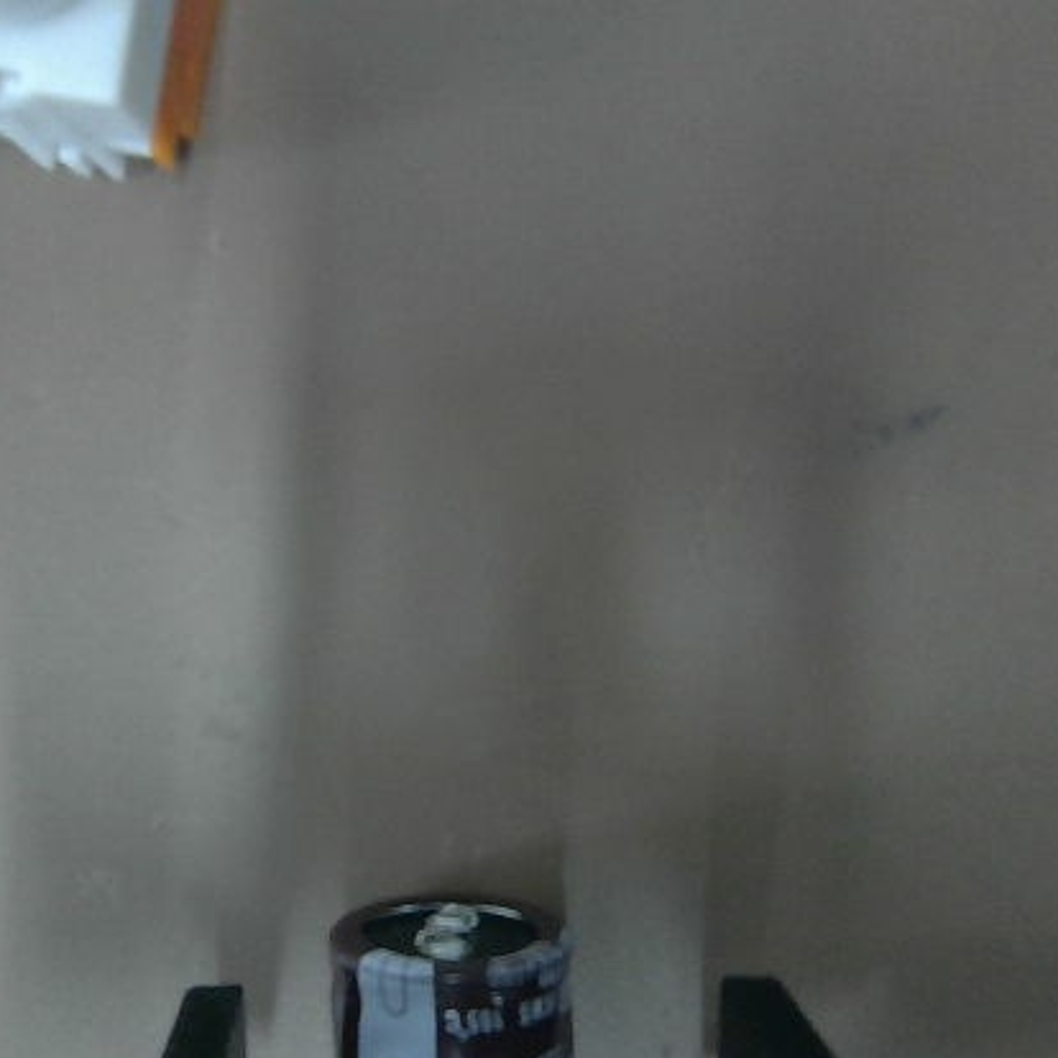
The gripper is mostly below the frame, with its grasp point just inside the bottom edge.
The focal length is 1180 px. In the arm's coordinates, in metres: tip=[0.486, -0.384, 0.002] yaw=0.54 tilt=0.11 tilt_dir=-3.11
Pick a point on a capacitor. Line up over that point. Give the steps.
Capacitor: pixel (448, 985)
Going straight down, the gripper lands at: (476, 1041)
Offset right in the image ≈ -0.004 m
Offset up in the image ≈ 0.017 m
Image right, in the arm's axes = (cos(yaw), sin(yaw)) = (cos(0.54), sin(0.54)) = (0.858, 0.514)
Image up, in the arm's axes = (-sin(yaw), cos(yaw)) = (-0.514, 0.858)
Move = offset right × image right + offset up × image up = -0.004 × (0.858, 0.514) + 0.017 × (-0.514, 0.858) = (-0.012, 0.013) m
Target = tip + move = (0.486, -0.384) + (-0.012, 0.013) = (0.474, -0.371) m
Length of the move = √((-0.012)² + 0.013²) = 0.018 m
Lined up to begin with (within 0.02 m)? 0.018 < 0.02, so yes
